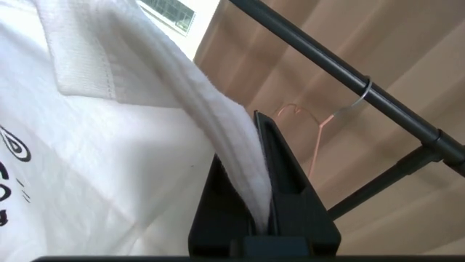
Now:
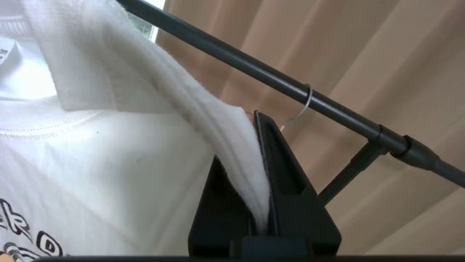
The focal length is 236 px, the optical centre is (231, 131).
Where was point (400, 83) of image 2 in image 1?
[462, 94]
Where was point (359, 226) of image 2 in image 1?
[382, 239]
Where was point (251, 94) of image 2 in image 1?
[295, 85]
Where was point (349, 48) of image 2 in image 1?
[411, 50]
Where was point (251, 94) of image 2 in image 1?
[296, 84]
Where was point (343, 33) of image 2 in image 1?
[407, 33]
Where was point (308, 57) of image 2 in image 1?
[363, 54]
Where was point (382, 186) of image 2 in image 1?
[417, 201]
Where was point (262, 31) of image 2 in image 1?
[319, 22]
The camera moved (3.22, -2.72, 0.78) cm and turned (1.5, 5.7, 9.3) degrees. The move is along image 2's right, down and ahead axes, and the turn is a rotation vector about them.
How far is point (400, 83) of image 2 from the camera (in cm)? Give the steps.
Same point in image 1: (462, 94)
Lens distortion: too large to triangulate
Depth by eye ≈ 50.5 cm
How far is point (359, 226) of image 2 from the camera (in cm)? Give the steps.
Same point in image 1: (382, 239)
Lens distortion: small
Without the rotation = (382, 239) rotated by (-1.5, -5.7, -9.3) degrees = (367, 217)
Parallax in y = 217 - 226 = -9 px, too small to triangulate
Depth by eye ≈ 70.9 cm
